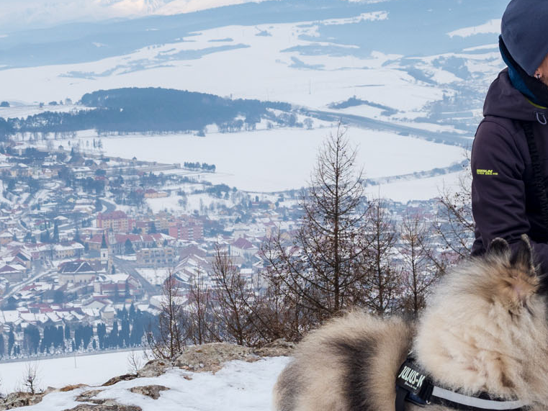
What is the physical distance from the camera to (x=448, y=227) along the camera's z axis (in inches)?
852

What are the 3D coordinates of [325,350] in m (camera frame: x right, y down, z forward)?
(0.27, 0.73, 4.23)

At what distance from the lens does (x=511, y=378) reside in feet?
11.2

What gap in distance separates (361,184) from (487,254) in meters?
15.5

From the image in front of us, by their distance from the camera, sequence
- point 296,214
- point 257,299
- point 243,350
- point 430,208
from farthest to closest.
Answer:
point 296,214
point 430,208
point 257,299
point 243,350

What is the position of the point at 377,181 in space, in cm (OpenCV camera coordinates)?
(959, -218, 7658)

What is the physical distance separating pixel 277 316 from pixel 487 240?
13.7 meters

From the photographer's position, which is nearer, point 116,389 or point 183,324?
point 116,389

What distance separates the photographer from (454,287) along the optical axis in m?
3.47

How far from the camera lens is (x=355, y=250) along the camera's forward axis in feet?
58.7

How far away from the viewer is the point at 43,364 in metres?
50.5

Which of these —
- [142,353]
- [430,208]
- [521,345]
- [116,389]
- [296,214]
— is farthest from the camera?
[296,214]

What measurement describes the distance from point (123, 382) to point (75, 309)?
202ft

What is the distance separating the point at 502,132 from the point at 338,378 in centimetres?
145

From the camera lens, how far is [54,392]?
5942 millimetres

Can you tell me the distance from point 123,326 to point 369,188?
25.5 metres

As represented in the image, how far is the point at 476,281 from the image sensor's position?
3404mm

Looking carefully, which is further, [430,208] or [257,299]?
[430,208]

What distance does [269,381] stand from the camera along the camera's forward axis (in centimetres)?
599

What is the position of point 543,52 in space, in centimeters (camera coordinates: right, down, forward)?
(127, -72, 386)

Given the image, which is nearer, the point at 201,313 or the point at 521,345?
the point at 521,345

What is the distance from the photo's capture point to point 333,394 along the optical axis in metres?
4.10

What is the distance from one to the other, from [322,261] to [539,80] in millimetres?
13626
